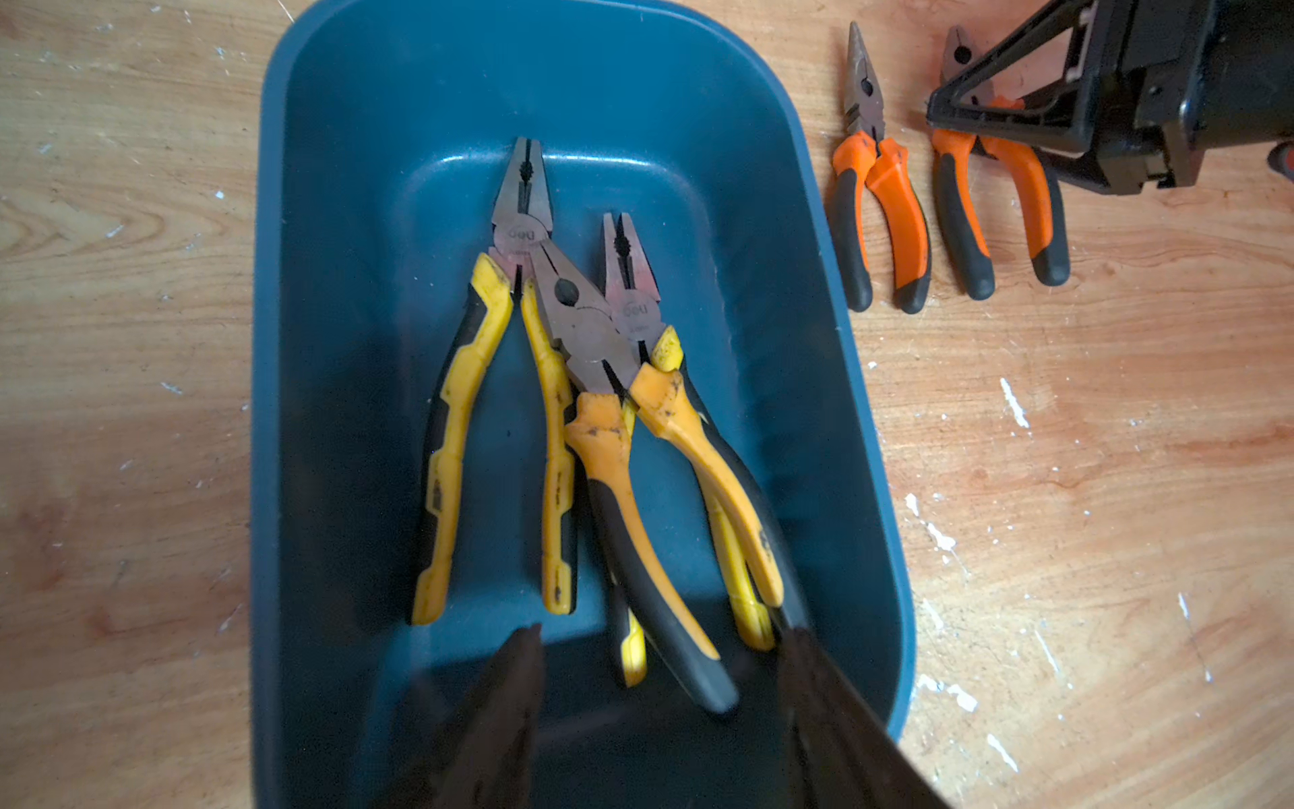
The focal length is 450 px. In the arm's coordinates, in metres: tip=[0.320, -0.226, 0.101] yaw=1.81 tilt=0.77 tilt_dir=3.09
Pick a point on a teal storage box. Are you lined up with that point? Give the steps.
Teal storage box: at (391, 104)
Spot straight below the gripper: (596, 593)
Gap right in the image ≈ -0.082 m
Gap up in the image ≈ 0.156 m
Image right, in the arm's axes = (cos(yaw), sin(yaw)) = (cos(1.81), sin(1.81)) = (-0.237, 0.972)
Image up, in the arm's axes = (-sin(yaw), cos(yaw)) = (-0.972, -0.237)
Move = gap right × image right + gap up × image up = -0.082 × (-0.237, 0.972) + 0.156 × (-0.972, -0.237) = (-0.132, -0.117) m
Goal = tip + move = (0.320, -0.226) + (-0.132, -0.117) = (0.188, -0.343) m
Length of the move = √((-0.132)² + (-0.117)²) = 0.176 m
Lined up (within 0.02 m)? 0.176 ≥ 0.02, so no
